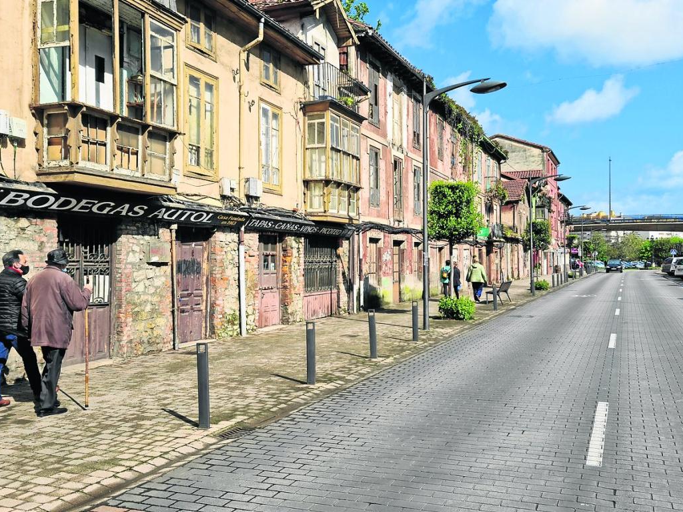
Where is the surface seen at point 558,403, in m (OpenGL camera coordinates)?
(2.64, -1.79, -7.38)

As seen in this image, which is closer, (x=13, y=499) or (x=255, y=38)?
(x=13, y=499)

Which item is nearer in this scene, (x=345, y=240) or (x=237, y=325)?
(x=237, y=325)

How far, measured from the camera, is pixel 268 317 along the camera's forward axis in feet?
52.9

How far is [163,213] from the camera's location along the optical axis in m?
11.5

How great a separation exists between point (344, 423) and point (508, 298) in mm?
20264

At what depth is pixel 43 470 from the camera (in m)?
5.13

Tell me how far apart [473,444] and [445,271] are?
613 inches

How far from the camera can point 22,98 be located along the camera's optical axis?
892 cm

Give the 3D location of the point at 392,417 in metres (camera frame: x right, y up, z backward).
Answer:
(0.58, -1.83, -6.88)

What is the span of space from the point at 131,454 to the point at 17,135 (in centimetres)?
545

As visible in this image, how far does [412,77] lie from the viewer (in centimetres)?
2520

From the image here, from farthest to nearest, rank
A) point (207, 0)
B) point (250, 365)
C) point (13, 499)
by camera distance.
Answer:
point (207, 0)
point (250, 365)
point (13, 499)

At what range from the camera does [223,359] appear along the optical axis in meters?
11.0

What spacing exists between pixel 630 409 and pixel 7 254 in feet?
24.9

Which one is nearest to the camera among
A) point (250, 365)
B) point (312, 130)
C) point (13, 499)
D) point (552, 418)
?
point (13, 499)

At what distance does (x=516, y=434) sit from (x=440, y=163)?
2423 centimetres

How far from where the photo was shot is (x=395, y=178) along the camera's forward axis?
80.2 ft

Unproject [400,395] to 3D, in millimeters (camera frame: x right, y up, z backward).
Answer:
(786, -1851, -8073)

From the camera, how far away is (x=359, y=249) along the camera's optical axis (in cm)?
2100

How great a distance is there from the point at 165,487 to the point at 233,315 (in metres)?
9.43

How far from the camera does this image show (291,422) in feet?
22.3
